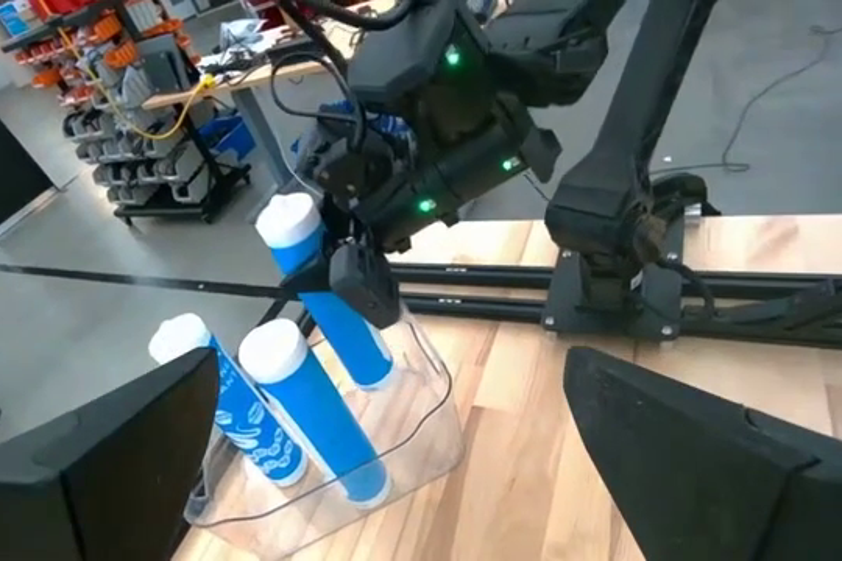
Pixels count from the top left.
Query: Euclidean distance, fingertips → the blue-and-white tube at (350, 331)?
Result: Approx. 0.34 m.
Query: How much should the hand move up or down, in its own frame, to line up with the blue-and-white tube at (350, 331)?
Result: Down by 0.14 m.
